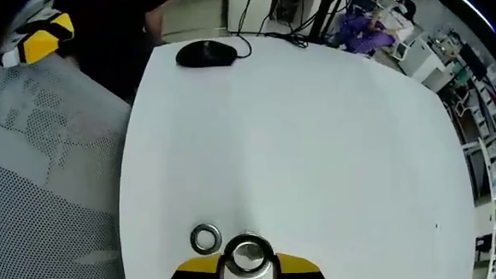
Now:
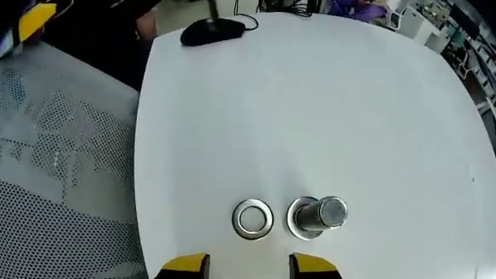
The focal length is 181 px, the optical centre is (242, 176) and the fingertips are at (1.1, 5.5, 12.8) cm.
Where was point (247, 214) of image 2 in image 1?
[202, 235]
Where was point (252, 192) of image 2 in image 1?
[208, 217]
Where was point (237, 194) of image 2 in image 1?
[197, 218]
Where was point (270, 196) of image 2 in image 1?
[222, 224]
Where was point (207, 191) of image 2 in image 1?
[174, 211]
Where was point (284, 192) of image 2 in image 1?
[234, 223]
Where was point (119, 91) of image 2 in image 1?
[112, 102]
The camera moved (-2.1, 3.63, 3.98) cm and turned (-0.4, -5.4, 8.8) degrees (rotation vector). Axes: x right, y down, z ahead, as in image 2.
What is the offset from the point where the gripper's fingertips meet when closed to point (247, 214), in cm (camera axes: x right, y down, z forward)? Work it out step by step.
Match in image 1: (202, 235)
Lens distortion: too large to triangulate
Estimated depth: about 16.0 cm
Right of the camera = (x - centre x) * depth / focal length = (247 - 242) * 16.0 / 181 = 0.4 cm
Down from the camera = (y - centre y) * depth / focal length = (214 - 176) * 16.0 / 181 = 3.4 cm
From the fingertips = (right, down, depth) - fingertips = (0.4, 3.4, 16.0) - (1.1, 5.5, 12.8) = (-0.7, -2.1, 3.2) cm
Between the fingers? no
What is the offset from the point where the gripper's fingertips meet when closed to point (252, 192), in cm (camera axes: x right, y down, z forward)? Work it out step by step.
Match in image 1: (208, 217)
Lens distortion: too large to triangulate
Estimated depth: about 16.6 cm
Right of the camera = (x - centre x) * depth / focal length = (252 - 242) * 16.6 / 181 = 0.9 cm
Down from the camera = (y - centre y) * depth / focal length = (192 - 176) * 16.6 / 181 = 1.5 cm
From the fingertips = (right, down, depth) - fingertips = (0.9, 1.5, 16.6) - (1.1, 5.5, 12.8) = (-0.2, -4.0, 3.8) cm
Between the fingers? no
